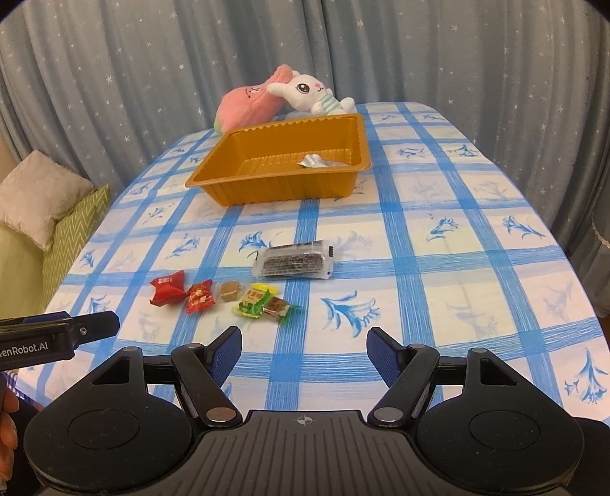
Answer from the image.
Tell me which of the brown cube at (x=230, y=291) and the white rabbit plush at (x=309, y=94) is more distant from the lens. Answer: The white rabbit plush
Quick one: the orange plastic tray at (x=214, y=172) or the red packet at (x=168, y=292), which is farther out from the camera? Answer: The orange plastic tray
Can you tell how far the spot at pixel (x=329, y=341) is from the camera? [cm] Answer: ~24.9 centimetres
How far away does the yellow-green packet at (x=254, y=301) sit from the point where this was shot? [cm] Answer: ~28.3 centimetres
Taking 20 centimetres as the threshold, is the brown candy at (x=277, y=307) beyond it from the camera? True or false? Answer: True
